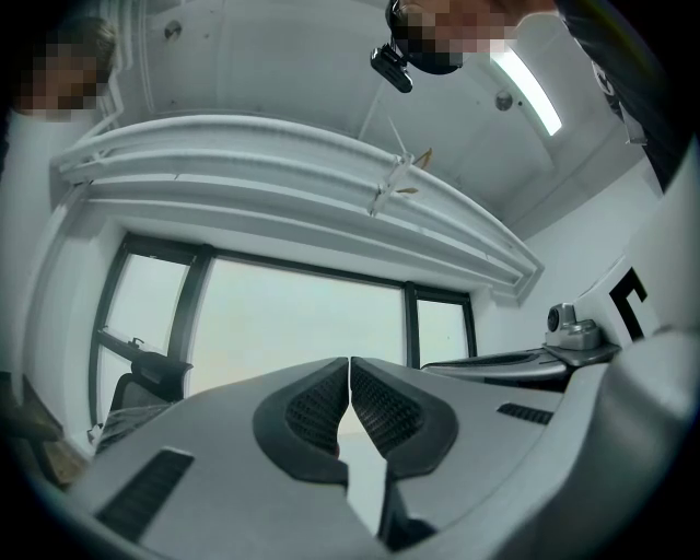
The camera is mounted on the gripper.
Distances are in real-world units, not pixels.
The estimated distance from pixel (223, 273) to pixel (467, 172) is 2.7 m.
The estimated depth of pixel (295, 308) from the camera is 1.2 m.
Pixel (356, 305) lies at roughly 1.4 m from the camera.
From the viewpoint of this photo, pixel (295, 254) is 1.2 m away.
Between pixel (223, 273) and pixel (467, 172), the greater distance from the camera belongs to pixel (467, 172).
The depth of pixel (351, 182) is 0.8 m.
